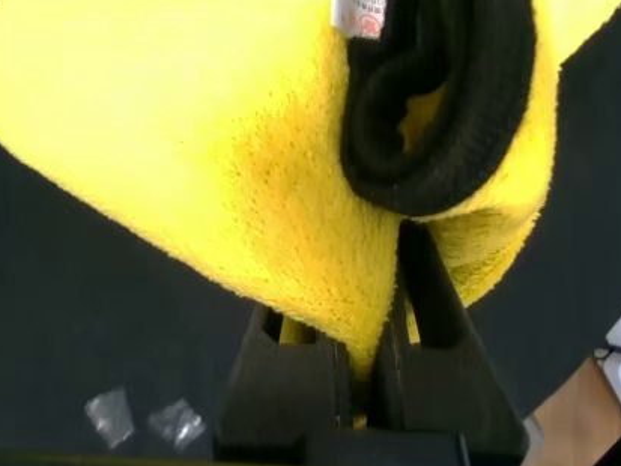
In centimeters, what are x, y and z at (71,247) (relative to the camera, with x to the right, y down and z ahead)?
(-12.5, 0.7, 24.9)

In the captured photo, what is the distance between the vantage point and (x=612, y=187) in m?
0.370

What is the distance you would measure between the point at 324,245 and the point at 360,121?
0.021m

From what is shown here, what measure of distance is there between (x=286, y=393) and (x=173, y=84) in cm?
5.2

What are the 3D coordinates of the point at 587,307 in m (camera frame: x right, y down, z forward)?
(0.204, 0.055, 0.362)

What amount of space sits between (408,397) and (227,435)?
0.096 feet

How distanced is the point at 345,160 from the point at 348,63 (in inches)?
0.66

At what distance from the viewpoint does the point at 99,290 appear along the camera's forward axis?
25.3 centimetres

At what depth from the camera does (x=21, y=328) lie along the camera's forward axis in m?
0.242

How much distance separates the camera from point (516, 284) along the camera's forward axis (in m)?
0.342

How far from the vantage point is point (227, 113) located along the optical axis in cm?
7.3

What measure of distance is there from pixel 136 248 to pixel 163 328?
4.6 centimetres

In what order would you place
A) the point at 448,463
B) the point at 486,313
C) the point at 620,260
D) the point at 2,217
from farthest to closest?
the point at 620,260
the point at 486,313
the point at 2,217
the point at 448,463

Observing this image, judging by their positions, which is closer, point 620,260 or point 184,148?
point 184,148

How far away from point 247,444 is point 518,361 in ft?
1.042

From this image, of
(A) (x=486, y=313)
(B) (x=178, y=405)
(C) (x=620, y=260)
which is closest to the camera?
(B) (x=178, y=405)

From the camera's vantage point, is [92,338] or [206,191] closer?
[206,191]

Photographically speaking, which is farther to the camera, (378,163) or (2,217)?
(2,217)

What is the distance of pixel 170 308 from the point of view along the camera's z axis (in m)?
0.265

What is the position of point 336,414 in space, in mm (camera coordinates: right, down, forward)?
(4, 29, 76)

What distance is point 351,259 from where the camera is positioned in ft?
0.266

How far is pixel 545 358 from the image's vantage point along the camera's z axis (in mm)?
351

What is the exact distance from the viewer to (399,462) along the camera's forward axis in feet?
0.225
